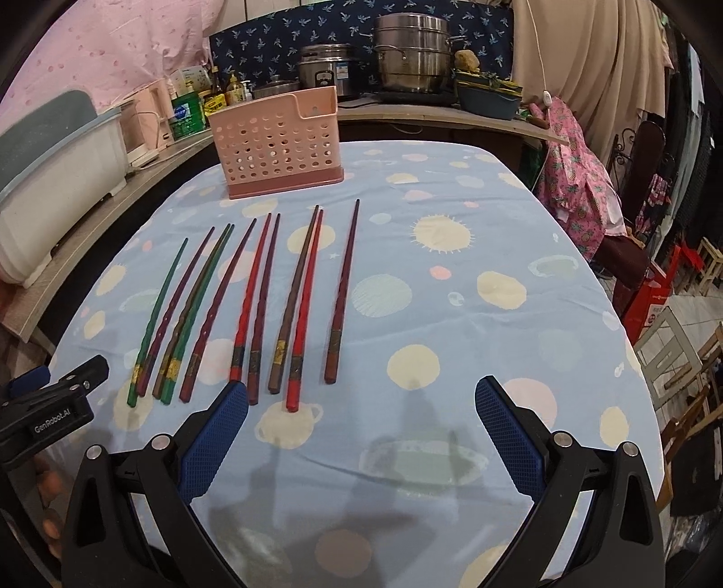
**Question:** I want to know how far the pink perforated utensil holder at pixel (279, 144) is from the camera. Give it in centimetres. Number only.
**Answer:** 33.3

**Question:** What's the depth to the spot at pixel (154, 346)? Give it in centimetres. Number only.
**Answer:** 20.3

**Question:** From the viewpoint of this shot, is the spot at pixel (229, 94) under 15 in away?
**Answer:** no

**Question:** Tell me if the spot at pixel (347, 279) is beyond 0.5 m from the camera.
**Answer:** no

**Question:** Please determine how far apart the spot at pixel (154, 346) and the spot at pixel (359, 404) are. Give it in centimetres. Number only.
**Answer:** 19.3

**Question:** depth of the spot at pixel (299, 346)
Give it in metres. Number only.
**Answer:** 0.194

